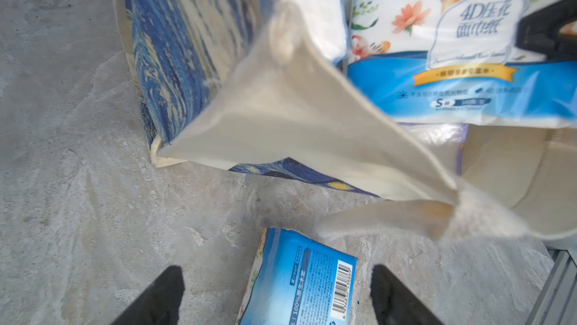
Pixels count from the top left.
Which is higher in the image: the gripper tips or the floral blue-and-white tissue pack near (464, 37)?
the floral blue-and-white tissue pack near (464, 37)
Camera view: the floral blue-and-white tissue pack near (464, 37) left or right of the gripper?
right
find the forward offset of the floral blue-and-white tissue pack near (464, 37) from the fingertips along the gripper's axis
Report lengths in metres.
0.074
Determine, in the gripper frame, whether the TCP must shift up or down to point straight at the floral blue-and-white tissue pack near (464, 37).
up
